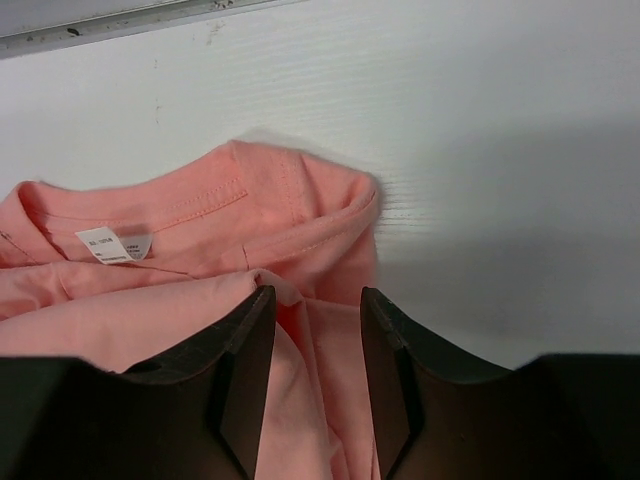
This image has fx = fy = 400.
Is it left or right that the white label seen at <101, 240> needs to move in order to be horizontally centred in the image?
Right.
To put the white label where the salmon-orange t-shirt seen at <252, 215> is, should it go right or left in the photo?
Right.
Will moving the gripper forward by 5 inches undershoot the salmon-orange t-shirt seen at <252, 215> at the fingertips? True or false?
False.
